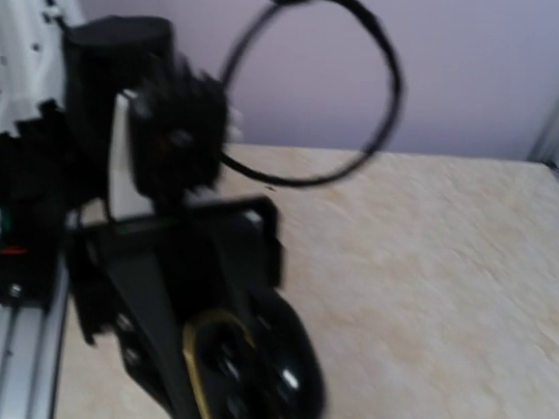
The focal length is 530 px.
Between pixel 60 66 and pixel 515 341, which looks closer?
pixel 60 66

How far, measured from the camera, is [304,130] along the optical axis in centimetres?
78.6

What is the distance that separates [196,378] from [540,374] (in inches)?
19.06

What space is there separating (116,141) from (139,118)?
0.050m

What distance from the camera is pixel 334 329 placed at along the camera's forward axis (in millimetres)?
527

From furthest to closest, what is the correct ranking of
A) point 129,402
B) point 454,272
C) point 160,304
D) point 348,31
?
point 348,31 → point 454,272 → point 129,402 → point 160,304

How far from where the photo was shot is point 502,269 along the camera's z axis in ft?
2.080

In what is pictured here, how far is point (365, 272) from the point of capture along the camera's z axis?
1.938 feet

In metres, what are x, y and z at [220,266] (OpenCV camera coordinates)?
(-0.024, 0.023, 0.212)

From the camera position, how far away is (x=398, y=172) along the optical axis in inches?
29.02

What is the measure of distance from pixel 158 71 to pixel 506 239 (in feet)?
2.026

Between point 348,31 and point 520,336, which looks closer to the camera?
point 520,336

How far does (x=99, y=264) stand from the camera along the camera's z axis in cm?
21.4

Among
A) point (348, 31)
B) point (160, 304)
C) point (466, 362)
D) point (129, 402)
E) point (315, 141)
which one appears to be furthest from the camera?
point (315, 141)

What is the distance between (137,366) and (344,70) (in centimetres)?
58.7

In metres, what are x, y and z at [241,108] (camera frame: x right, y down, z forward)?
(-0.054, -0.143, 0.739)

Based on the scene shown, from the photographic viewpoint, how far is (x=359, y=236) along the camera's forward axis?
2.068 ft

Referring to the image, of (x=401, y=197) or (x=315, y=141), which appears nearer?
(x=401, y=197)

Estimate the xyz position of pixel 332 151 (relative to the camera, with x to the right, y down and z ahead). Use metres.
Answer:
(0.075, -0.081, 0.746)

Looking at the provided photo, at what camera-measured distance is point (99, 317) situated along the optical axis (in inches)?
9.16

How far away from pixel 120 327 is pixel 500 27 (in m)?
0.695

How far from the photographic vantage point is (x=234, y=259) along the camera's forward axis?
21.5 cm

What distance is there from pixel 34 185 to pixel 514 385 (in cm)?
51.0
